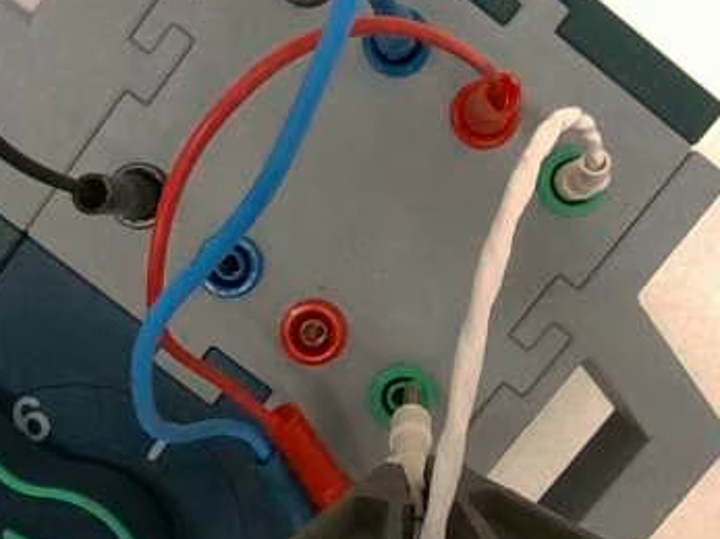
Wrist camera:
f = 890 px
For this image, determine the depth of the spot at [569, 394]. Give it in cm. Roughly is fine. 27 cm
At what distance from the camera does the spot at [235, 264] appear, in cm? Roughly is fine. 19 cm
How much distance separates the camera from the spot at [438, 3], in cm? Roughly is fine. 18 cm
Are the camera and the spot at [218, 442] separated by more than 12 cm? yes
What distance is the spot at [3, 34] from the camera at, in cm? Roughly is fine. 18 cm
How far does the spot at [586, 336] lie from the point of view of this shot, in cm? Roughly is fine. 18 cm
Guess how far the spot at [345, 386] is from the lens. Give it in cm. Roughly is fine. 19 cm
